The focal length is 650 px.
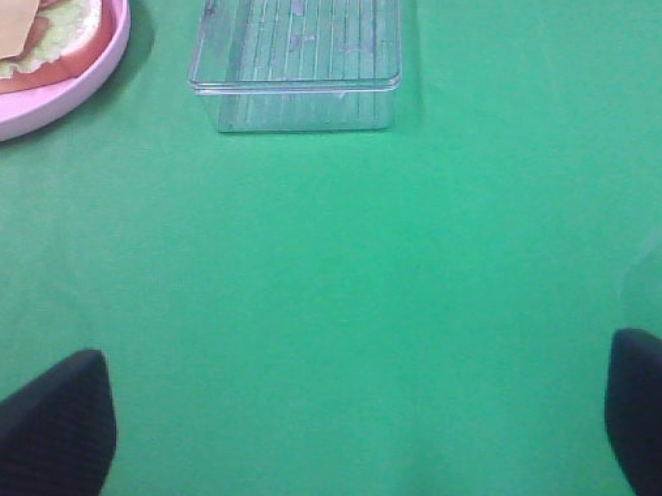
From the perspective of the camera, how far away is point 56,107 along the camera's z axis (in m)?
0.433

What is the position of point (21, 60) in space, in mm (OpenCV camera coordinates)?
(-212, -129, 453)

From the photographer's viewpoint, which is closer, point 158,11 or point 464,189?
point 464,189

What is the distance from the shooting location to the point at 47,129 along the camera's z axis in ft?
1.465

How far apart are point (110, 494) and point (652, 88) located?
0.404m

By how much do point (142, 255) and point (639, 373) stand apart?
1.065 feet

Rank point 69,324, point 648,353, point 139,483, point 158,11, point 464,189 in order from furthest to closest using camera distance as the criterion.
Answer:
point 158,11, point 464,189, point 69,324, point 139,483, point 648,353

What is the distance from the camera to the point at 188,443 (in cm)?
33.0

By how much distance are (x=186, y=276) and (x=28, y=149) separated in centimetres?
15.4

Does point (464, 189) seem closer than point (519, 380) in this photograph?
No

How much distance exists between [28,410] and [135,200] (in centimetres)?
32.9

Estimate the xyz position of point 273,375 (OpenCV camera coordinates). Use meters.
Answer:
(-0.030, 0.066, 0.344)

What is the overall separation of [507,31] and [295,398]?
12.06 inches

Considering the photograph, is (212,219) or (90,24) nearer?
(212,219)

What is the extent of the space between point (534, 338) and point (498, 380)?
3.1 centimetres

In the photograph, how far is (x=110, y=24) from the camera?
47.7cm

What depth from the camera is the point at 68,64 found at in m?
0.457

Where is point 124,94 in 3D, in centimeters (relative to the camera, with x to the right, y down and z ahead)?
(-14.5, -10.8, 46.0)

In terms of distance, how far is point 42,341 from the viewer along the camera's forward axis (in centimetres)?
36.4

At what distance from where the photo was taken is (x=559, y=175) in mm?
398

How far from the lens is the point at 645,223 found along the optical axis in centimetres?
37.6

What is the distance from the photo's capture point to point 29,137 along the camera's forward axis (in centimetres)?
44.4

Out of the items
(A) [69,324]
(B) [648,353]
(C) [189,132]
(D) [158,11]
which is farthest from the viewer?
(D) [158,11]
